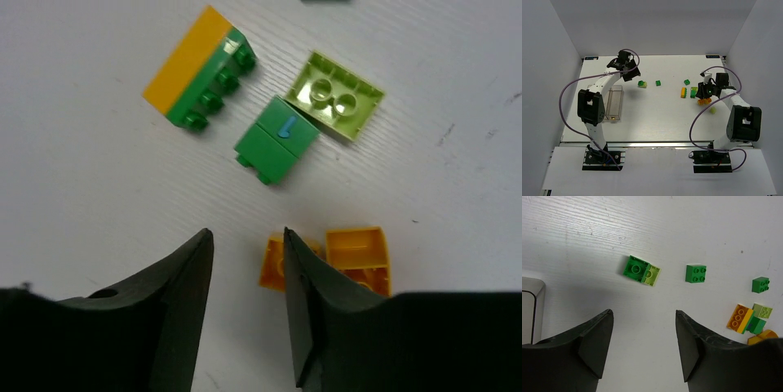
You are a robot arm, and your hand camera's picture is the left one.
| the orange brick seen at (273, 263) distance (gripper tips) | 0.055 metres. |
